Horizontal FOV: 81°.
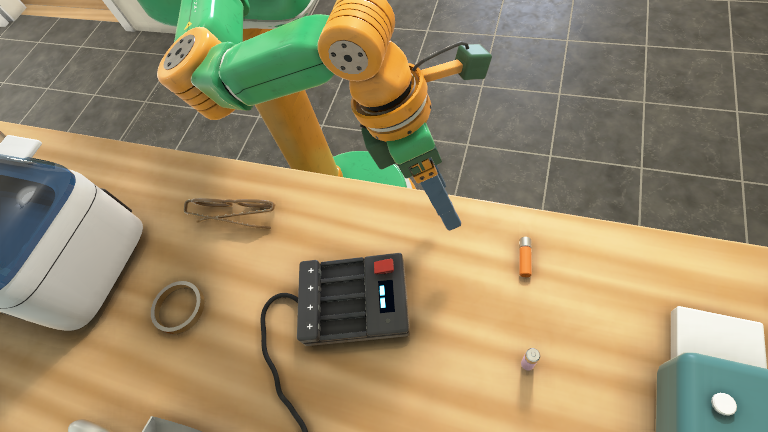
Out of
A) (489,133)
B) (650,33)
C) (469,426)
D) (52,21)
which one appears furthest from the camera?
(52,21)

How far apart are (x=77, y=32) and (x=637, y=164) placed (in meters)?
2.838

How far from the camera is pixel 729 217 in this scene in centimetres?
144.7

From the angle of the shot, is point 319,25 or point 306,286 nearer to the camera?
point 319,25

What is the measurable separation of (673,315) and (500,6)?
1.924m

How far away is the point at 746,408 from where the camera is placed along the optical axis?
39.0 centimetres

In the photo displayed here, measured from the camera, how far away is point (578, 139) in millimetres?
1672

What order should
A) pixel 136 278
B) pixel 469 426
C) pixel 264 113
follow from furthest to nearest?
pixel 264 113
pixel 136 278
pixel 469 426

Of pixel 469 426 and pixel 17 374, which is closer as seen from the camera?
pixel 469 426

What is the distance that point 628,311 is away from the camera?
20.25 inches

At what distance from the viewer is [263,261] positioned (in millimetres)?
616

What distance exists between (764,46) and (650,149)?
2.238ft

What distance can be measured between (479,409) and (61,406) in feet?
1.662

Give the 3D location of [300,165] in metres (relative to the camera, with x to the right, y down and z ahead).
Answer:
(-0.230, -0.139, 1.249)

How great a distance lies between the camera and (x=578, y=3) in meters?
2.012

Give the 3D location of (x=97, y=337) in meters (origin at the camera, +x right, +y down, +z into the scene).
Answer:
(-0.378, 0.160, 0.599)

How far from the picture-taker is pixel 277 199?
0.662 m

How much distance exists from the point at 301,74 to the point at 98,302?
441mm

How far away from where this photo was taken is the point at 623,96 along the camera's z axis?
1734 millimetres

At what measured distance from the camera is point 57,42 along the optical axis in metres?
2.469

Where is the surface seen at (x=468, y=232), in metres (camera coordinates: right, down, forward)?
(0.110, 0.021, 0.591)

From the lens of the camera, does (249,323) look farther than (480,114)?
No

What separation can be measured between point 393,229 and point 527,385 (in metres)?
0.248
